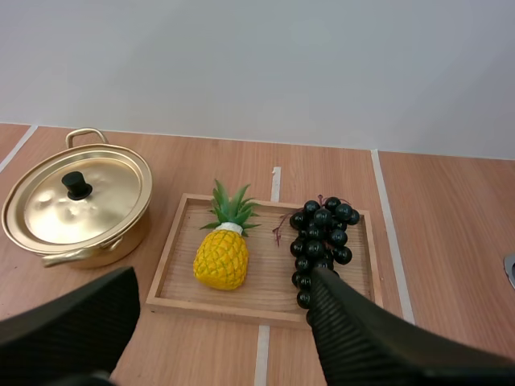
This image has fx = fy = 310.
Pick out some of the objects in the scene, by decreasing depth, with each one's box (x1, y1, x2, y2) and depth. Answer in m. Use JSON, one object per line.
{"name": "wooden tray", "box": [146, 194, 382, 328], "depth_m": 0.368}
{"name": "black grape bunch", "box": [290, 195, 360, 309], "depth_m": 0.364}
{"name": "gold metal pot", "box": [2, 128, 152, 268], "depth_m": 0.363}
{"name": "yellow toy pineapple", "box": [194, 180, 258, 290], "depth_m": 0.333}

